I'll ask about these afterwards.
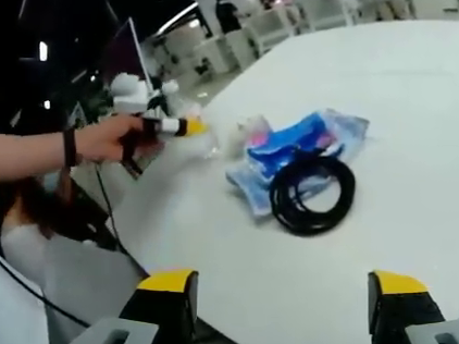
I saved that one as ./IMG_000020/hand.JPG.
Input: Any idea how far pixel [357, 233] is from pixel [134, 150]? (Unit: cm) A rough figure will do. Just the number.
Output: 38
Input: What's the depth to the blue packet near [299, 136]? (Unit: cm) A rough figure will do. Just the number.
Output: 34
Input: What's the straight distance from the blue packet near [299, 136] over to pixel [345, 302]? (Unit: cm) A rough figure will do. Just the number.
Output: 24
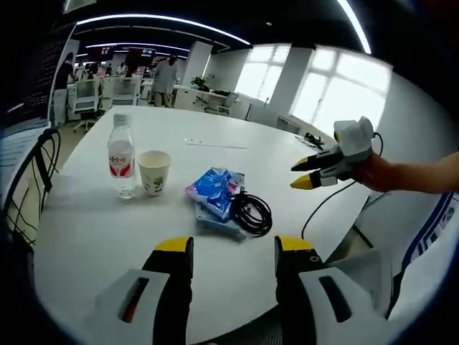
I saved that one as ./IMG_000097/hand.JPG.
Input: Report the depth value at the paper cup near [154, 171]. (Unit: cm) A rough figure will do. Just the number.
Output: 26
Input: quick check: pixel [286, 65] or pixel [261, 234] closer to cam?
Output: pixel [261, 234]
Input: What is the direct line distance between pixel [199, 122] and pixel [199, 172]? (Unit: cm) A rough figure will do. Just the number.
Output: 50
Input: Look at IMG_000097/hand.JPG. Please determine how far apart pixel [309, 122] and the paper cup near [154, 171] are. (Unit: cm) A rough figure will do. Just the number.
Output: 300
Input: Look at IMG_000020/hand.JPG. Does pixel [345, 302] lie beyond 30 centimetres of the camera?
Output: no
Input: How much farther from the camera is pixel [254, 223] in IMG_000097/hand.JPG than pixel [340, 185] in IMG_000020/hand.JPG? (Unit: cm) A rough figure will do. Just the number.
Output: 5
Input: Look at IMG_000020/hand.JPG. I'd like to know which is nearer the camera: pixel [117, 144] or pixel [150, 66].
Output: pixel [117, 144]
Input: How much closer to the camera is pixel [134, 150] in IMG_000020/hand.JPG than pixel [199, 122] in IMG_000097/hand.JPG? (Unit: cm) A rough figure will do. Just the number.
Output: 43
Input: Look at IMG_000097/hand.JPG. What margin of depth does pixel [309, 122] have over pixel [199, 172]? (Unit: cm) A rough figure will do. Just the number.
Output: 217
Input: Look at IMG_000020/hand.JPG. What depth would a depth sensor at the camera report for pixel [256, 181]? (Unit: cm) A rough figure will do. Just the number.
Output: 34
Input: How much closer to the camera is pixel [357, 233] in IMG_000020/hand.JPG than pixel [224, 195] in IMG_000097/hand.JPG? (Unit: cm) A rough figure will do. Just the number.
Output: 13
